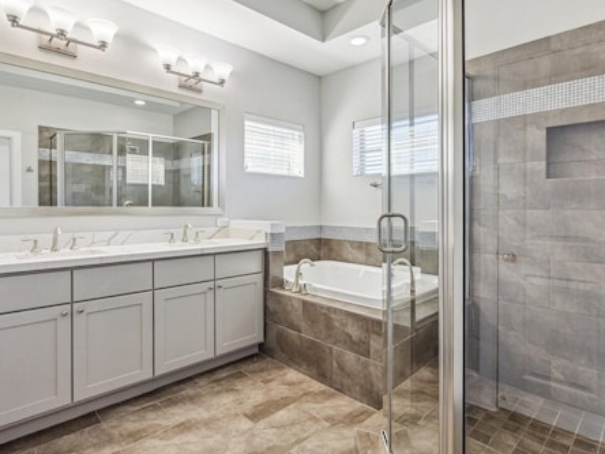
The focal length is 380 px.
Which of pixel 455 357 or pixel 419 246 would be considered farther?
pixel 419 246

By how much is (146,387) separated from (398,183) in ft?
6.34

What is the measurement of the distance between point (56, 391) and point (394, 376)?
5.53ft

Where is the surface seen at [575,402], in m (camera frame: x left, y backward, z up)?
(-1.33, -1.82, -0.85)

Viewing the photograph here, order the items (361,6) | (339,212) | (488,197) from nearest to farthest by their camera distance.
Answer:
(488,197) → (361,6) → (339,212)

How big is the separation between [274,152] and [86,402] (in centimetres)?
241

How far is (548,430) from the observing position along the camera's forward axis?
174 centimetres

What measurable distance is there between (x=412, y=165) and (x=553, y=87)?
0.99 m

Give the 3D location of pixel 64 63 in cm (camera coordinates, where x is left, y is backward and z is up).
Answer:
(150, -238, 104)

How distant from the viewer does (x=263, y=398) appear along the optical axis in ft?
7.48

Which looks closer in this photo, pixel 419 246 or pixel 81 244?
pixel 419 246

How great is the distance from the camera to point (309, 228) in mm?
3830

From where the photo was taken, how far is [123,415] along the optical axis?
2.11 meters

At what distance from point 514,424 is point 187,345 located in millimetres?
1865

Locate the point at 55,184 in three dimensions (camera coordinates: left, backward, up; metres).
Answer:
(1.54, -2.36, 0.27)

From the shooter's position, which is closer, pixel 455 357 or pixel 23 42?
pixel 455 357

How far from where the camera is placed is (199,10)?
8.71ft

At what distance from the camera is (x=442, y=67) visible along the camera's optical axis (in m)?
1.11

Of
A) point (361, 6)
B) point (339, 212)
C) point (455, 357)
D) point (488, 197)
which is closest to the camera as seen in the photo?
point (455, 357)

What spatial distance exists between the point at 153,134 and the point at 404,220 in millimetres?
2011

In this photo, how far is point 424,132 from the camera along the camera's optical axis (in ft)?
4.67

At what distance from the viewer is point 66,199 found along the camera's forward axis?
240cm

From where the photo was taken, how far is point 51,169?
2342mm
